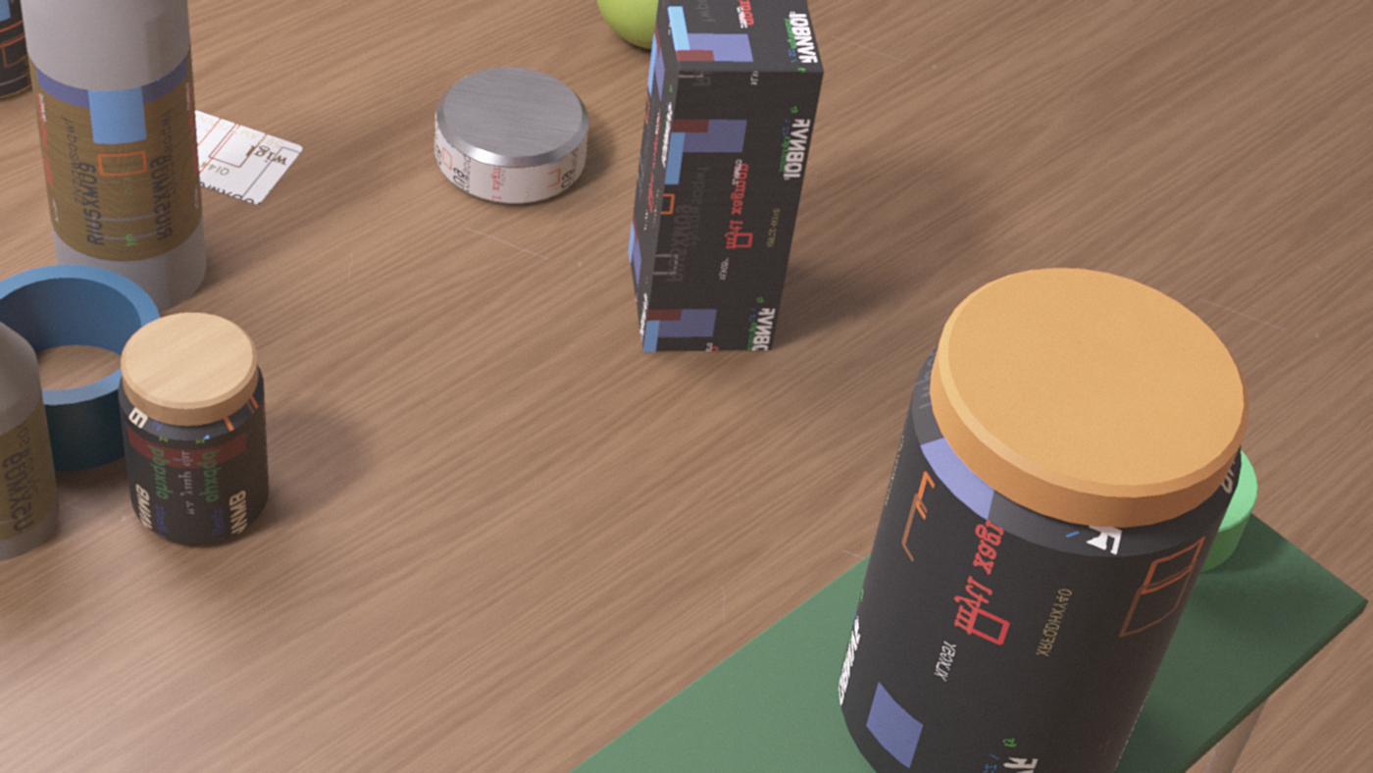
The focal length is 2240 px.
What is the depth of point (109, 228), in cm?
110.8
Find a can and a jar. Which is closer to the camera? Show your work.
Can: at (511, 135), depth ~ 123.0 cm
Jar: at (1042, 527), depth ~ 53.3 cm
Compare the depths: 53.3 < 123.0
Answer: jar
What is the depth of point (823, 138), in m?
1.311
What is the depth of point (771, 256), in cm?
113.5
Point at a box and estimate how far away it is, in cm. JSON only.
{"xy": [722, 170], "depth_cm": 108.8}
